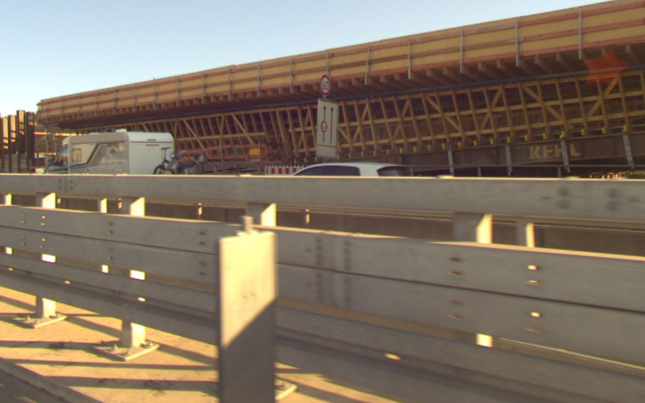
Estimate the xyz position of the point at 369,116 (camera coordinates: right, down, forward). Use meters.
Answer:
(1.90, -3.35, 23.88)

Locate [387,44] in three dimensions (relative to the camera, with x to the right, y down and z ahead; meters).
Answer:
(2.32, -5.49, 20.99)

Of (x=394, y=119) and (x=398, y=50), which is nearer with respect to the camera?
(x=398, y=50)

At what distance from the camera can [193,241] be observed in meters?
10.4

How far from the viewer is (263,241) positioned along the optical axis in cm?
967

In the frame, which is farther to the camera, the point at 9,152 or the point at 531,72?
the point at 9,152

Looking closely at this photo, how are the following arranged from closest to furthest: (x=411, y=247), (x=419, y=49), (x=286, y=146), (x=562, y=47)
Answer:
1. (x=411, y=247)
2. (x=562, y=47)
3. (x=419, y=49)
4. (x=286, y=146)

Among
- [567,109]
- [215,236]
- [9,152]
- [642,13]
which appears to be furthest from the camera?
[9,152]

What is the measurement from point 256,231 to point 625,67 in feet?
44.5

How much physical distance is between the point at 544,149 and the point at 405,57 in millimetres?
5672

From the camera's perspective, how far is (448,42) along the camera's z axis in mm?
19692

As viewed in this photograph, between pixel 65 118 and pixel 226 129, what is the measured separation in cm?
1218

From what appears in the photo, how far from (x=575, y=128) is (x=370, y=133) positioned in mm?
9376

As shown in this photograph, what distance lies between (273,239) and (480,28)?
12.4 m

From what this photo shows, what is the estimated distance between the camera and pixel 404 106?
76.0ft

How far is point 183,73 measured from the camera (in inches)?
1085

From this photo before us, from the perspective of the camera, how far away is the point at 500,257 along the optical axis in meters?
7.85

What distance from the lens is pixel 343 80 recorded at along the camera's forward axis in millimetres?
22341

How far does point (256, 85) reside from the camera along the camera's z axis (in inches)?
976

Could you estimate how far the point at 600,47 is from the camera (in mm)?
17465

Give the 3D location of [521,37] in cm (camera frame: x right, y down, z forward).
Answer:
(606, -490, 1822)

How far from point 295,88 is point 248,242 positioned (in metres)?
15.0

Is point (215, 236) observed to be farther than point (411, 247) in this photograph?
Yes
